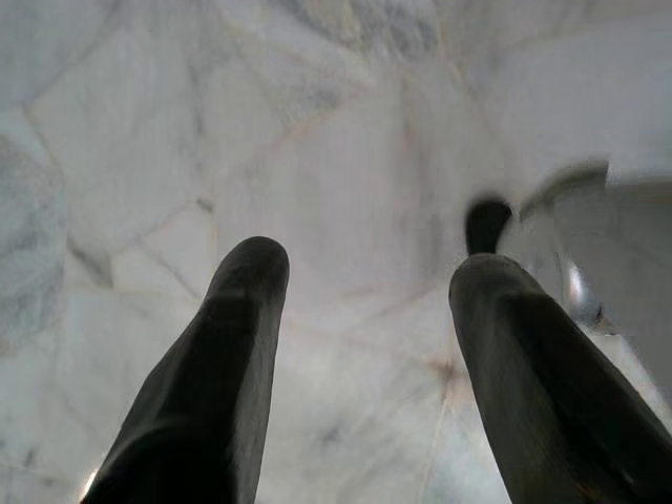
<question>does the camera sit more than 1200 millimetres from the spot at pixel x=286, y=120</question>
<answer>no</answer>
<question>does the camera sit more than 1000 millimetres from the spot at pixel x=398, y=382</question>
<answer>no</answer>
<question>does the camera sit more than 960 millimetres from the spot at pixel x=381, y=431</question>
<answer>no</answer>
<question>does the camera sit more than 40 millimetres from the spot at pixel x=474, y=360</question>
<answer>yes</answer>
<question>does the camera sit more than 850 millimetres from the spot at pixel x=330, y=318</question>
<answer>no</answer>
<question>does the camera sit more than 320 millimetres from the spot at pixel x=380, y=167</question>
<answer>yes</answer>
